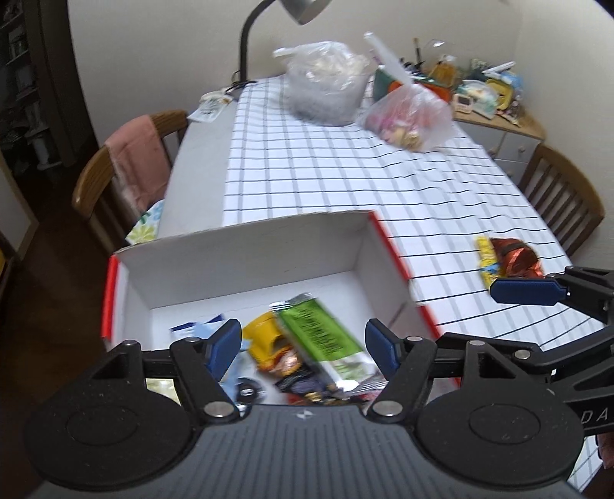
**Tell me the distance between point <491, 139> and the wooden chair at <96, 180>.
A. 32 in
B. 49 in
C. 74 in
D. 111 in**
B

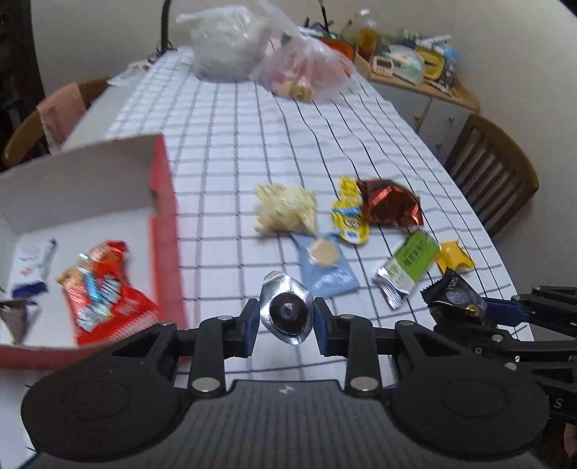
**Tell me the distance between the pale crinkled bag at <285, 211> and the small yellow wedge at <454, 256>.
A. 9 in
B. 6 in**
A

